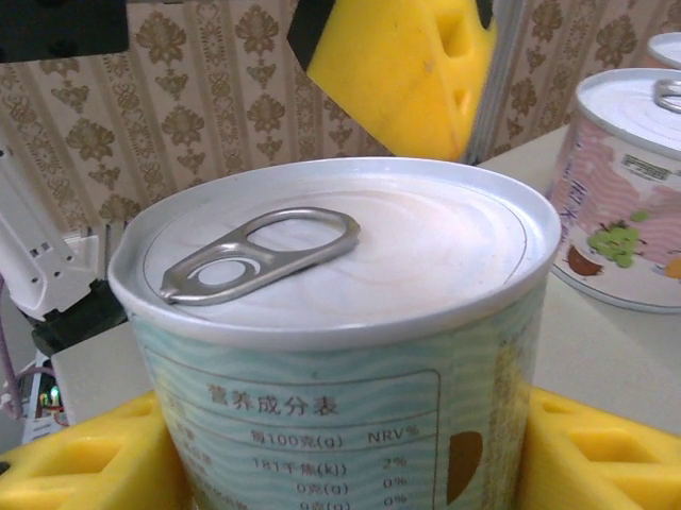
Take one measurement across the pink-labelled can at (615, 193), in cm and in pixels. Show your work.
True span ≈ 9.1 cm
Endpoints: (615, 70), (615, 305)
Span in pixels = 305 - 70 = 235 px
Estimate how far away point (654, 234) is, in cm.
13.4
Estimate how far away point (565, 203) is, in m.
0.152
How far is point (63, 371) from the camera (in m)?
0.123
